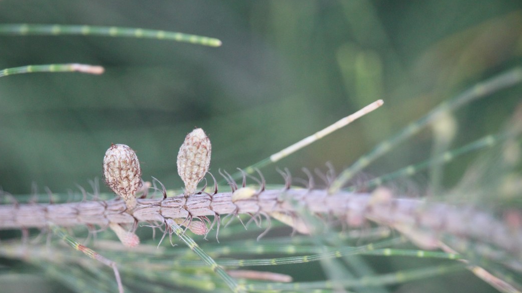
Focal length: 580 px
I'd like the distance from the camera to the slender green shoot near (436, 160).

0.071 m.

